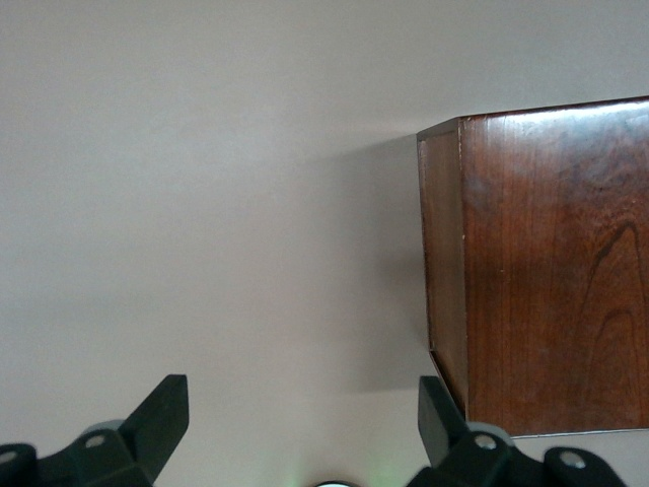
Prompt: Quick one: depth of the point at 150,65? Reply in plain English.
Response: I'd estimate 56.3cm.

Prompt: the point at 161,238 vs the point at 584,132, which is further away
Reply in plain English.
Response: That's the point at 161,238.

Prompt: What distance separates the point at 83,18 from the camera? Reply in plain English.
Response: Approximately 55.4cm.

